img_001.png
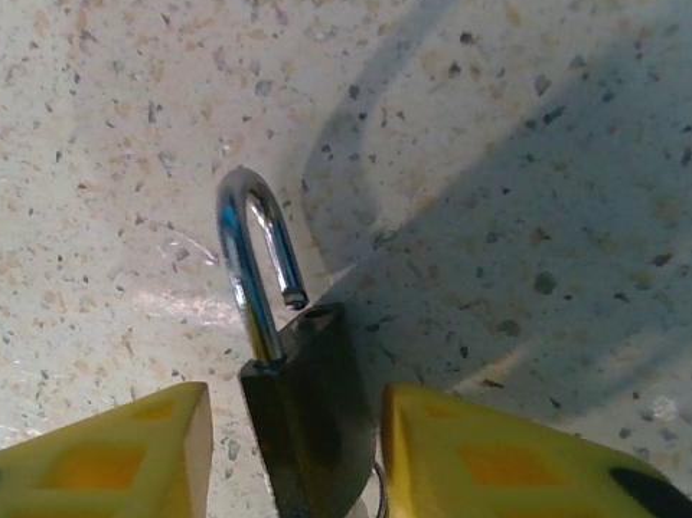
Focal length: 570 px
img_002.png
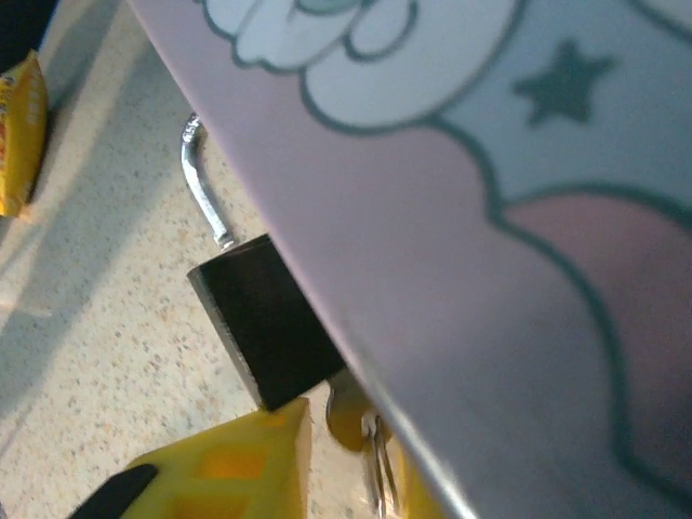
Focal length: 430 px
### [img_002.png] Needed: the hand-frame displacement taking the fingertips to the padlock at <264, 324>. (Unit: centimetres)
left: 1.6, up: 3.0, back: 0.7

